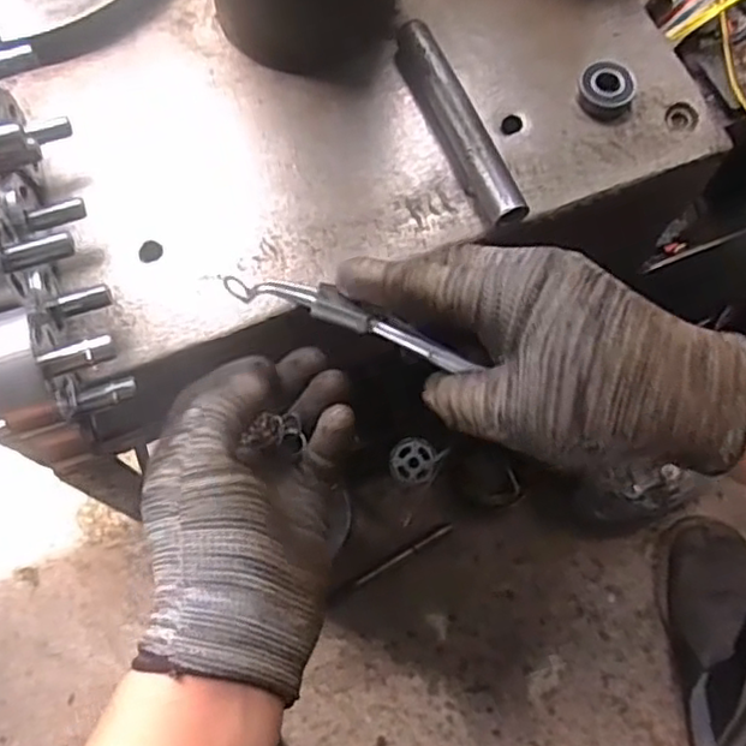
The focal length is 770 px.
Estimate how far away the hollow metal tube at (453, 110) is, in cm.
45.2
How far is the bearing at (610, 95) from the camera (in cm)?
46.4
